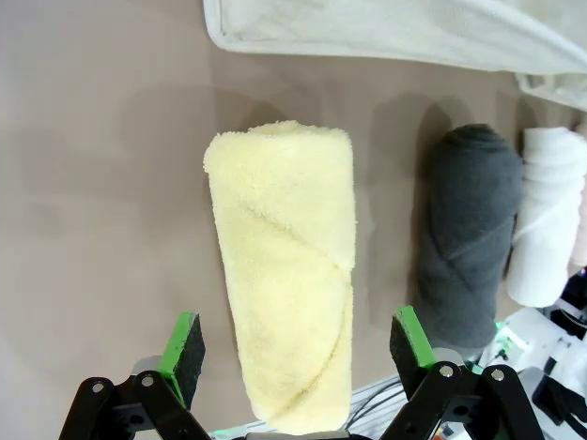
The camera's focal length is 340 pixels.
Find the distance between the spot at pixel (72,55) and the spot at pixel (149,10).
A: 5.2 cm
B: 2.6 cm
A
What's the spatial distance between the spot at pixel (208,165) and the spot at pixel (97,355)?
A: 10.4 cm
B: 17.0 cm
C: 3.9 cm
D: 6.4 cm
B
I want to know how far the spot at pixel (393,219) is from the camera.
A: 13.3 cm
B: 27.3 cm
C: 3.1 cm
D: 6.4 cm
B
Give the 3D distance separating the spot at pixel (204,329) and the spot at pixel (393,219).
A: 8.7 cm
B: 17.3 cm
B
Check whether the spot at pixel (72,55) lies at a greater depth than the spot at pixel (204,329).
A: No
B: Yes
A
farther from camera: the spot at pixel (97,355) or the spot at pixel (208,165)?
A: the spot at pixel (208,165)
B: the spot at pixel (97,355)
B
